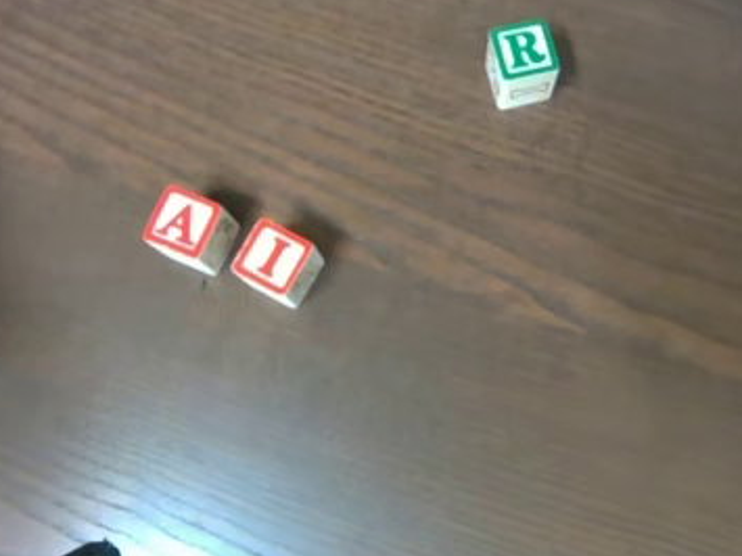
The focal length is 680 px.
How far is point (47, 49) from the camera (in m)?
0.370
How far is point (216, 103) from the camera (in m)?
0.366
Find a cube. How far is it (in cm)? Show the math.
Location: (182, 222)
Edges: (175, 261), (206, 200)
Span in pixels = √((206 - 175)² + (261 - 200)²) = 68 px
Real span ≈ 3.3 cm
Distance = focal length × real span / span in pixels = 680 × 3.3 / 68 = 33.0 cm
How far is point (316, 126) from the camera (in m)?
0.364
